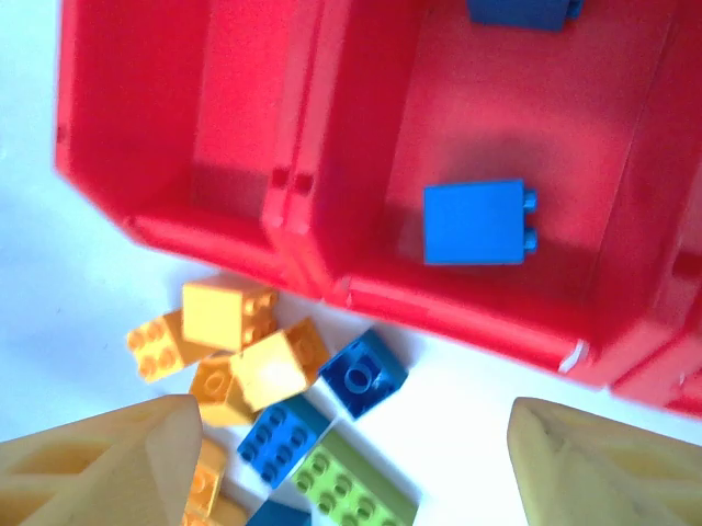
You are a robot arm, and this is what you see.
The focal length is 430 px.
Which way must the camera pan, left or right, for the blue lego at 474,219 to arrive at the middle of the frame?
right
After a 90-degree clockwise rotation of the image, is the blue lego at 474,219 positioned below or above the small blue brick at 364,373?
below
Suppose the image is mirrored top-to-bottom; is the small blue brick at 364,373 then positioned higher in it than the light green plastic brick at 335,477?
no
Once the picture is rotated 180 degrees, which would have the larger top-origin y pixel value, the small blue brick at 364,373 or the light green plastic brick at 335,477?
the small blue brick
